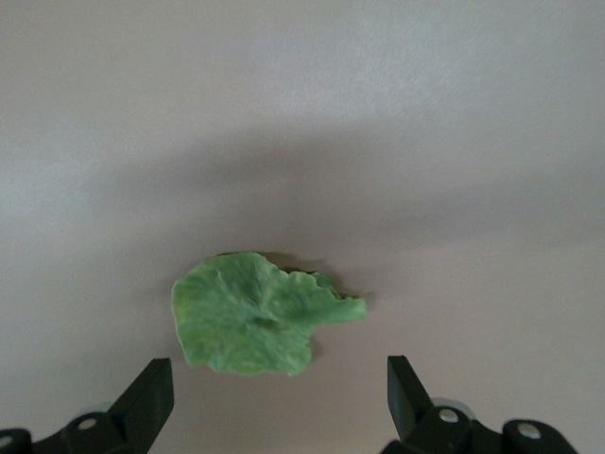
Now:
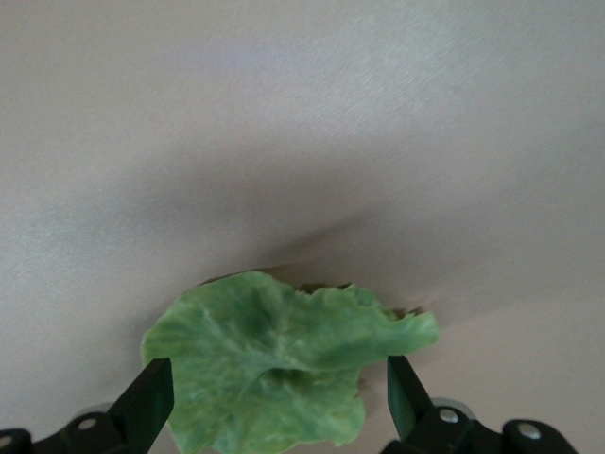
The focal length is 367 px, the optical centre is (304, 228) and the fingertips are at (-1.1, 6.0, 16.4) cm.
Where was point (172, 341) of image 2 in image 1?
[193, 289]
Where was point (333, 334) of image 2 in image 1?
[299, 301]
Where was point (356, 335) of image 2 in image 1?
[313, 305]
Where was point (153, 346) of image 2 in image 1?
[180, 290]
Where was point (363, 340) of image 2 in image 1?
[317, 309]
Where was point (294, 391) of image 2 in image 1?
[267, 334]
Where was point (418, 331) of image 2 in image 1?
[353, 309]
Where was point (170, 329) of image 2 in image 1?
[193, 281]
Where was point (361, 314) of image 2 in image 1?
[318, 292]
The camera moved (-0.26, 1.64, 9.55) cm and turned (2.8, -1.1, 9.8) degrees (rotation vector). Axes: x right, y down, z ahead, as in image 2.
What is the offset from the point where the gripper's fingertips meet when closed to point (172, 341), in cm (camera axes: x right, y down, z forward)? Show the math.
Match in image 1: (193, 289)
Lens distortion: small
Without the rotation = (193, 289) rotated by (-2.8, 1.1, -9.8) degrees = (213, 325)
Disparity in x = 213 − 172 = 41 px
Pixels from centre = 213 − 304 = -91 px
Depth = (focal length × move right − pixels from centre × move ahead) / disparity = (367 × (-0.26) − (-91) × 9.55) / 41 = (-95.42 − (-869.05)) / 41 = 773.63 / 41 = 18.9 cm
Right of the camera = (x − centre x) × depth / focal length = (172 − 304) × 18.9 / 367 = -6.8 cm
Down from the camera = (y − centre y) × depth / focal length = (341 − 228) × 18.9 / 367 = 5.8 cm
From the fingertips = (right, down, depth) − fingertips = (-6.8, 5.8, 18.9) − (-1.1, 6.0, 16.4) = (-5.7, -0.2, 2.5) cm
Between the fingers? no
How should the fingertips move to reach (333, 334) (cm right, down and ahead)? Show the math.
Match in image 1: (299, 301)
Lens distortion: small
Without the rotation = (299, 301) rotated by (-2.8, 1.1, -9.8) degrees = (320, 319)
Disparity in y = 319 − 334 = -15 px
Pixels from centre = 319 − 228 = 91 px
Depth = (focal length × move down − pixels from centre × move ahead) / disparity = (367 × 1.64 − 91 × 9.55) / (-15) = (601.88 − 869.05) / (-15) = -267.17 / (-15) = 17.8 cm
Right of the camera = (x − centre x) × depth / focal length = (333 − 304) × 17.8 / 367 = 1.4 cm
Down from the camera = (y − centre y) × depth / focal length = (334 − 228) × 17.8 / 367 = 5.1 cm
From the fingertips = (right, down, depth) − fingertips = (1.4, 5.1, 17.8) − (-1.1, 6.0, 16.4) = (2.5, -0.9, 1.4) cm
Between the fingers? maybe
